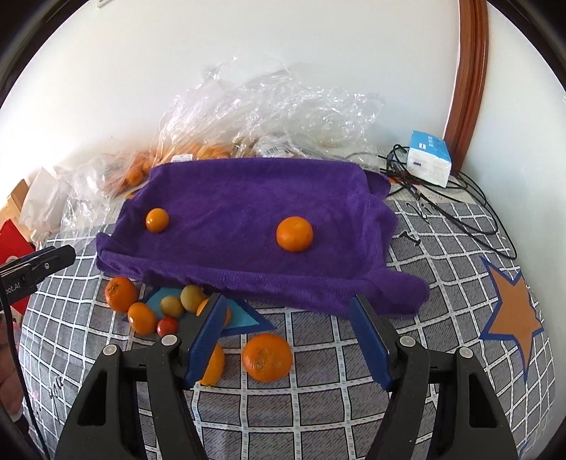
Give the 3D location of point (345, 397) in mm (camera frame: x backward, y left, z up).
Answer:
(-145, -49, -132)

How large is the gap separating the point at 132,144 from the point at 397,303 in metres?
0.606

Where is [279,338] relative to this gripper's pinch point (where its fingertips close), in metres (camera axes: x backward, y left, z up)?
(-0.035, 0.007, -0.042)

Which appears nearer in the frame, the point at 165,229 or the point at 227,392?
the point at 227,392

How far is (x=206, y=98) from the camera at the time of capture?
322 mm

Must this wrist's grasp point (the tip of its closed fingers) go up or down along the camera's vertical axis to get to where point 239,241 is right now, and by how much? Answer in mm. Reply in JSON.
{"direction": "up", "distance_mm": 36}

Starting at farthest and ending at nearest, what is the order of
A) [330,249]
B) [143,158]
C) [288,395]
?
[143,158]
[330,249]
[288,395]

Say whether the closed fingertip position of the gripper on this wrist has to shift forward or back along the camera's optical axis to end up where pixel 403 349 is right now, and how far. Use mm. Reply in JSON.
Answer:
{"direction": "back", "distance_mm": 64}

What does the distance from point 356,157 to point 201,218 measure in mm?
284

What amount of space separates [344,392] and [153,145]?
499 mm

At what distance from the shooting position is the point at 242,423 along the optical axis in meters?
0.130

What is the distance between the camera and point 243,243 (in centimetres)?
25.3

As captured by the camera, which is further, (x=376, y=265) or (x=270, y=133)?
(x=270, y=133)

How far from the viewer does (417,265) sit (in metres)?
0.219

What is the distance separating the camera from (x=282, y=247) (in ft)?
0.774

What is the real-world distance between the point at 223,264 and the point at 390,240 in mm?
193

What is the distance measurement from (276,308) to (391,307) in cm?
11.0

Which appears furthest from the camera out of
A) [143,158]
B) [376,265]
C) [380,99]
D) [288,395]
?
[143,158]

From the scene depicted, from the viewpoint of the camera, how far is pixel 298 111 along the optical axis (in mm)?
341

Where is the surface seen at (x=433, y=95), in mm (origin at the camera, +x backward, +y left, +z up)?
(-346, -351, 349)

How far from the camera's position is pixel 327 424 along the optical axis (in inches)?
5.12

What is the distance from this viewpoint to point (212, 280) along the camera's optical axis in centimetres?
19.2

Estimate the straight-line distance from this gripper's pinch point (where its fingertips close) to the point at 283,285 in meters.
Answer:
0.057

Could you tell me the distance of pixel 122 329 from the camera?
7.09 inches

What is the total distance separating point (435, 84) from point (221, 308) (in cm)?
59.9

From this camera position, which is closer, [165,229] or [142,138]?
[165,229]

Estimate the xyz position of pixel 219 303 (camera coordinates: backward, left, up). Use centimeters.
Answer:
(-10.1, 3.3, -3.1)
